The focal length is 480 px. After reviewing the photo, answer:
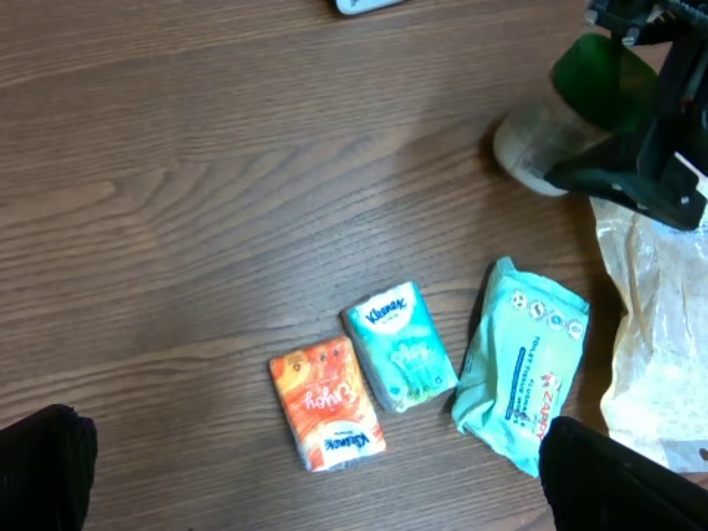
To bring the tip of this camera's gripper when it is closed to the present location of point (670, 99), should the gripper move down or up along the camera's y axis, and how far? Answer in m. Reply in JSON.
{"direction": "up", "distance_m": 0.106}

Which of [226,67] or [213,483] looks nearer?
[213,483]

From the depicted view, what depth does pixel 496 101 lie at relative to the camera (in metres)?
0.378

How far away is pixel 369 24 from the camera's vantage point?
1.215 feet

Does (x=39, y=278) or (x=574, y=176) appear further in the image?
(x=39, y=278)

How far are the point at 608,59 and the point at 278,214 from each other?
0.216 metres

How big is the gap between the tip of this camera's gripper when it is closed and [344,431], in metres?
0.206

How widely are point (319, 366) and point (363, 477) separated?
0.283 ft

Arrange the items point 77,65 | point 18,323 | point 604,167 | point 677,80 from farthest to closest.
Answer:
point 77,65 > point 18,323 > point 604,167 > point 677,80

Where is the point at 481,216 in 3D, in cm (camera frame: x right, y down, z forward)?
(9.3, -3.6, 36.0)

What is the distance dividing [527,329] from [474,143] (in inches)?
5.62

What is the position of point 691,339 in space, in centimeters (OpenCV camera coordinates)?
(22.1, 4.9, 33.1)

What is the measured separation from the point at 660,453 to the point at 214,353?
0.995 feet

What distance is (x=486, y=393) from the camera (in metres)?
0.314

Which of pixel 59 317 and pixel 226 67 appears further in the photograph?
pixel 226 67

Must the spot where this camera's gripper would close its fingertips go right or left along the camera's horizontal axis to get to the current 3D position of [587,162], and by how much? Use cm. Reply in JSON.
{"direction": "right", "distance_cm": 12.8}

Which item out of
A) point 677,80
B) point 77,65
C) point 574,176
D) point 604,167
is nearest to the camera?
point 677,80

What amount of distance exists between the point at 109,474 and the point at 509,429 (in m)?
0.255

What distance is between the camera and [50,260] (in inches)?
11.92

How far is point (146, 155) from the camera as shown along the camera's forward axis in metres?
0.325

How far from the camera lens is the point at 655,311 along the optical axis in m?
0.327

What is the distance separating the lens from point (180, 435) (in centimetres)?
30.1

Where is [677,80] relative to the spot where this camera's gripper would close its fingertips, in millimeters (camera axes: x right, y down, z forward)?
(148, -114, 123)

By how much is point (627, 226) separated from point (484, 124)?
0.123m

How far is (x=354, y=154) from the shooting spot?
351 mm

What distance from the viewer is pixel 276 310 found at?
32.4cm

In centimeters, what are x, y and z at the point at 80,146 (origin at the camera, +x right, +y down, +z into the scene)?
(-19.0, -8.3, 31.8)
